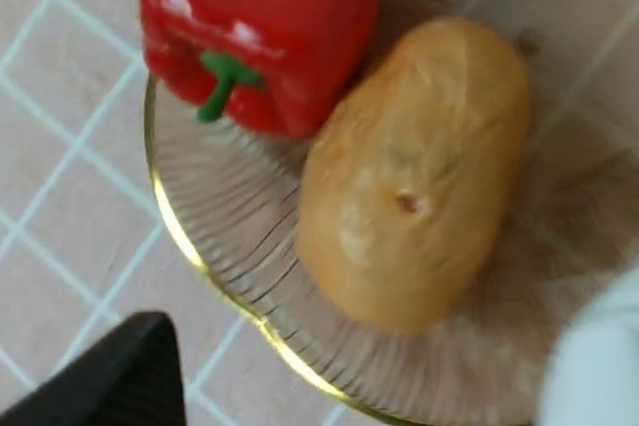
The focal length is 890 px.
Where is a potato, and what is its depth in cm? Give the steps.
Position in the image: (412, 166)
Endpoints: (355, 320), (471, 21)
Apparent size = √((471 − 355)² + (320 − 21)²) = 321 px
Actual size ≈ 9.8 cm
Depth = focal length × actual size / apparent size = 890 × 9.8 / 321 = 27.2 cm
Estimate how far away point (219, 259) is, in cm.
32.3
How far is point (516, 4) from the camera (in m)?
0.32
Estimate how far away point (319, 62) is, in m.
0.27
